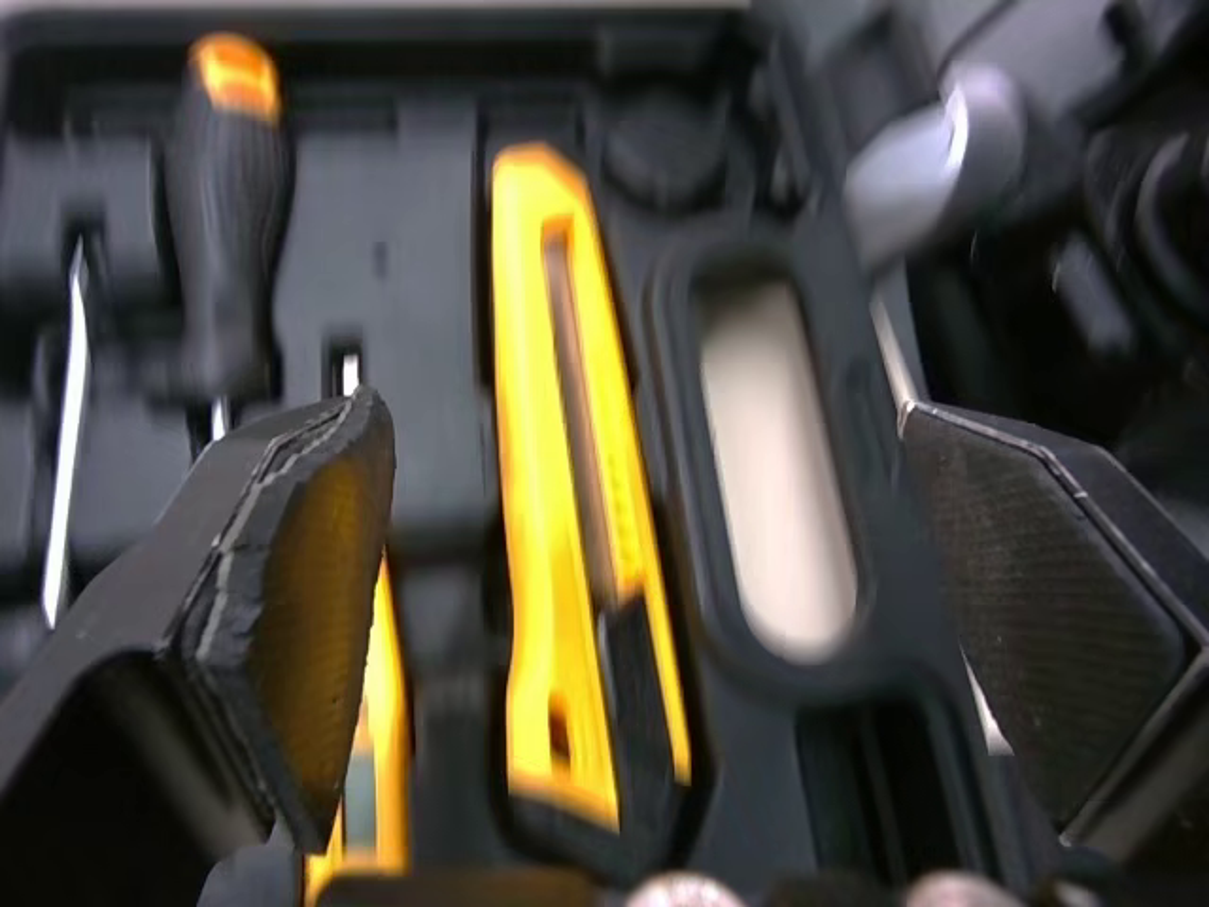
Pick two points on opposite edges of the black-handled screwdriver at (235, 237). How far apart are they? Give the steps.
Real size: about 2.4 cm
Edges: (174, 237), (280, 237)
Size in pixels = 280 - 174 = 106 px
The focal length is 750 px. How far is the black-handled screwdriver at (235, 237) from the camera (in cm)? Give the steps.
Depth = focal length * real size / size in pixels = 750 * 2.4 / 106 = 17.0 cm
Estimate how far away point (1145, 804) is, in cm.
6.3
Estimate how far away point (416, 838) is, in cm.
13.7
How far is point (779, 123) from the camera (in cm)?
20.4
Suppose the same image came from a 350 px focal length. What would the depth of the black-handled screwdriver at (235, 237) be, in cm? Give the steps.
Depth = focal length * real size / size in pixels = 350 * 2.4 / 106 = 7.9 cm
